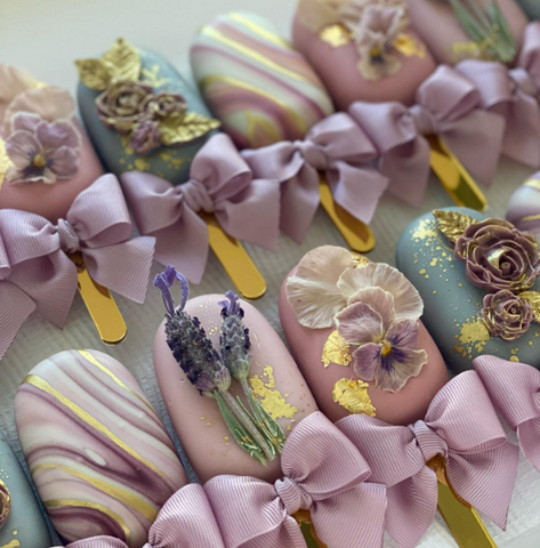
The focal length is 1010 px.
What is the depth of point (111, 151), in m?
0.351
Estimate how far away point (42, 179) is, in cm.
33.3
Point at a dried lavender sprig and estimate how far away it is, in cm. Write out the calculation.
Pixel: (202, 360)
Edge pixels: (156, 277), (259, 460)
Apparent size = √((259 − 156)² + (460 − 277)²) = 210 px
Real size ≈ 6.1 cm
Depth = focal length × real size / apparent size = 1010 × 6.1 / 210 = 29.3 cm
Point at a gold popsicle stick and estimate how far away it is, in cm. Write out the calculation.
Pixel: (99, 305)
Edge pixels: (73, 254), (119, 343)
Apparent size = √((119 − 73)² + (343 − 254)²) = 100 px
Real size ≈ 3.3 cm
Depth = focal length × real size / apparent size = 1010 × 3.3 / 100 = 33.3 cm
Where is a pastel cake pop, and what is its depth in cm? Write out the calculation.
Pixel: (360, 337)
Edge pixels: (303, 259), (419, 417)
Apparent size = √((419 − 303)² + (417 − 259)²) = 196 px
Real size ≈ 6.0 cm
Depth = focal length × real size / apparent size = 1010 × 6.0 / 196 = 30.9 cm
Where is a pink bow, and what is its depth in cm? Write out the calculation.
Pixel: (208, 196)
Edge pixels: (135, 218), (279, 193)
Apparent size = √((279 − 135)² + (218 − 193)²) = 146 px
Real size ≈ 5.0 cm
Depth = focal length × real size / apparent size = 1010 × 5.0 / 146 = 34.6 cm
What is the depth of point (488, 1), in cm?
39.3
